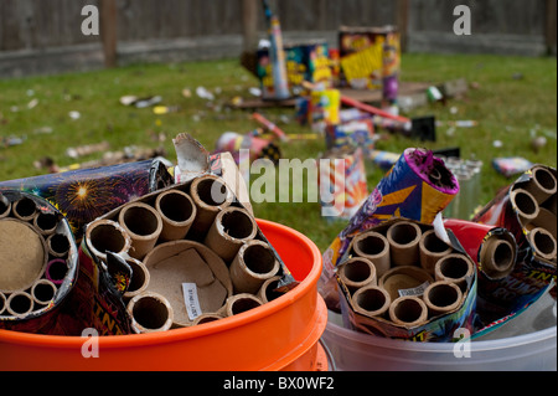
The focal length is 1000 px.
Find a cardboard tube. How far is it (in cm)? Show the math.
Pixel: (207, 202)
Edges: (197, 240), (215, 176)
Apparent size = √((215 - 197)² + (240 - 176)²) = 66 px
Actual size ≈ 5.3 cm
Depth = focal length · actual size / apparent size = 1000 · 5.3 / 66 = 80.3 cm
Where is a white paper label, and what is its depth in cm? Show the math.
Pixel: (191, 301)
Edges: (187, 283), (195, 318)
Apparent size = √((195 - 187)² + (318 - 283)²) = 36 px
Actual size ≈ 2.8 cm
Depth = focal length · actual size / apparent size = 1000 · 2.8 / 36 = 77.8 cm
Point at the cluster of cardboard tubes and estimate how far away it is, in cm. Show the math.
Pixel: (197, 227)
Edges: (86, 237), (274, 257)
Apparent size = √((274 - 86)² + (257 - 237)²) = 189 px
Actual size ≈ 15.1 cm
Depth = focal length · actual size / apparent size = 1000 · 15.1 / 189 = 79.9 cm
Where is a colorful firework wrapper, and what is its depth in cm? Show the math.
Pixel: (393, 200)
Edges: (319, 283), (442, 160)
Apparent size = √((442 - 319)² + (283 - 160)²) = 174 px
Actual size ≈ 16.1 cm
Depth = focal length · actual size / apparent size = 1000 · 16.1 / 174 = 92.5 cm
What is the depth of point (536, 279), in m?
0.917
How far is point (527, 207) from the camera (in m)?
0.956
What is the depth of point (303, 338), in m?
0.778
